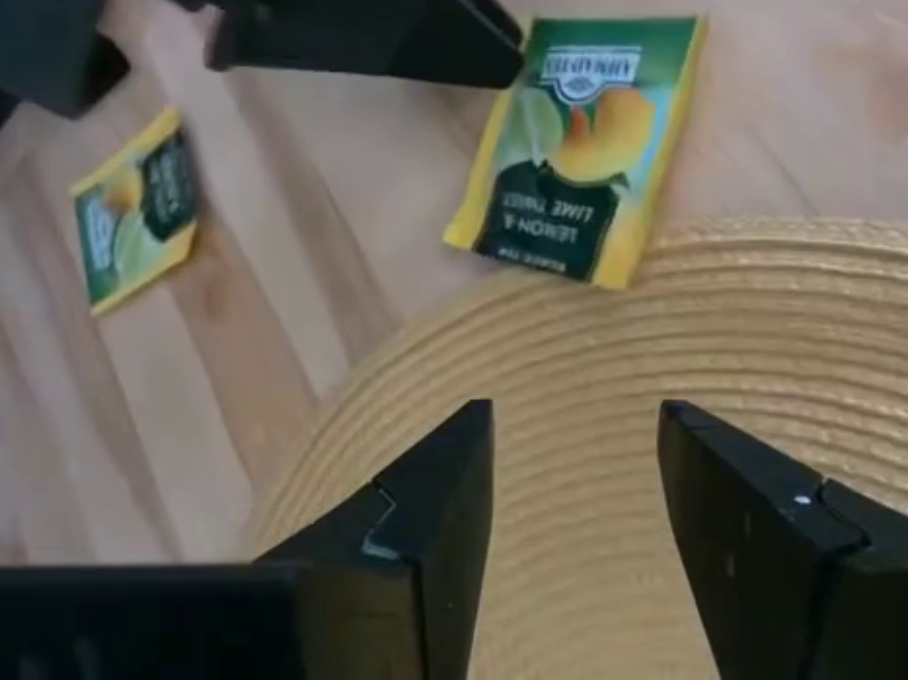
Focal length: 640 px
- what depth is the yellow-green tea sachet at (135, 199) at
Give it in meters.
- It's roughly 0.269 m from the lens.
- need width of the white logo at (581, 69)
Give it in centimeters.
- Probably around 1.6 cm.
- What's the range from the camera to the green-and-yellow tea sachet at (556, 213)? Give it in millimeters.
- Estimated at 182 mm.
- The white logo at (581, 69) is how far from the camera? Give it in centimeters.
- Its depth is about 18.5 cm.
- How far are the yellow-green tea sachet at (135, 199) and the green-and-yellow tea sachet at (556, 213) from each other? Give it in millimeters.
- About 197 mm apart.
